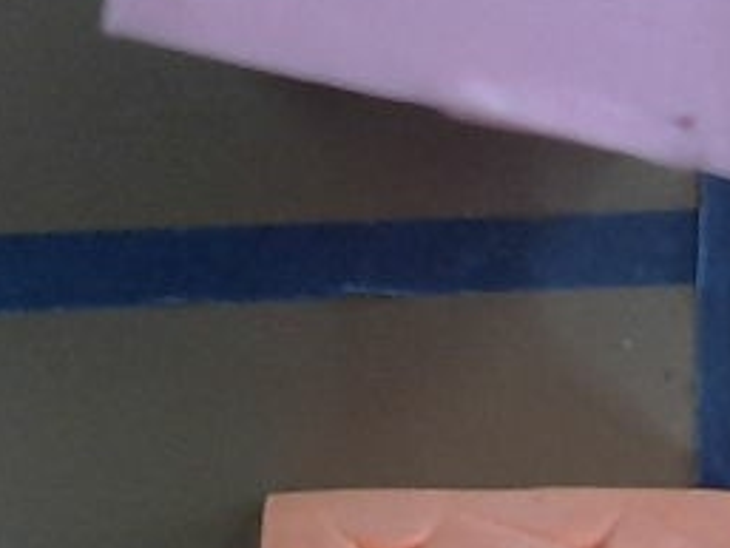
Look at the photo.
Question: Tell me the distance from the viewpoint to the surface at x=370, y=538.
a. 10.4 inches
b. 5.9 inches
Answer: b

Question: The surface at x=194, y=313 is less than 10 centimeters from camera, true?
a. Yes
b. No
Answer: b

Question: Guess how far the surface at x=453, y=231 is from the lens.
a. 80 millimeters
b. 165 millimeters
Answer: b

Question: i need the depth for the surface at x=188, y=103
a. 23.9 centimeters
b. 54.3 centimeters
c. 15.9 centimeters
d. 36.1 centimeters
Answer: c

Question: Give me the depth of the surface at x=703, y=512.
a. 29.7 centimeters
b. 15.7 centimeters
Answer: b

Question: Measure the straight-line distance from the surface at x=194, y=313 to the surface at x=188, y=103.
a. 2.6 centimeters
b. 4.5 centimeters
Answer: a

